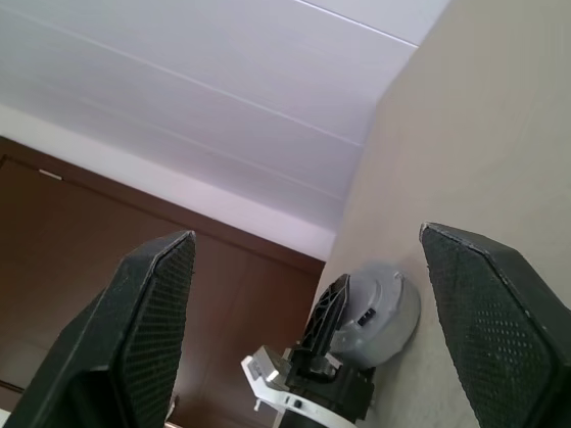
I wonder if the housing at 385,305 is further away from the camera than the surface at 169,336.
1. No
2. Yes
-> 2
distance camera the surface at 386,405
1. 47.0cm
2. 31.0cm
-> 2
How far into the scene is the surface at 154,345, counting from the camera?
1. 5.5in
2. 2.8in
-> 2
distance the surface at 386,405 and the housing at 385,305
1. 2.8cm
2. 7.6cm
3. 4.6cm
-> 2
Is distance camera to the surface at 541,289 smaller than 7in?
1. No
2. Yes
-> 2
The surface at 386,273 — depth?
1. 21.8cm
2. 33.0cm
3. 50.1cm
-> 2
